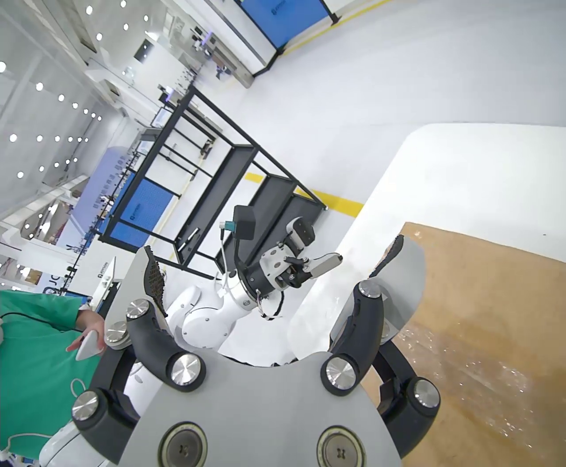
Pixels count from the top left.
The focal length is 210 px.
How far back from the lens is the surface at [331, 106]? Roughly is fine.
About 2.00 m.

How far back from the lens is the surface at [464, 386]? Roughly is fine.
About 0.16 m.

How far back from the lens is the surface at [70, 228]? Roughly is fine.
About 4.00 m.

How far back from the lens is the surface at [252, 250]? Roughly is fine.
About 1.49 m.

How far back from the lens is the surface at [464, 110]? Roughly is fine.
About 1.06 m.

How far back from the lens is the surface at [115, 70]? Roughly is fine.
About 4.16 m.

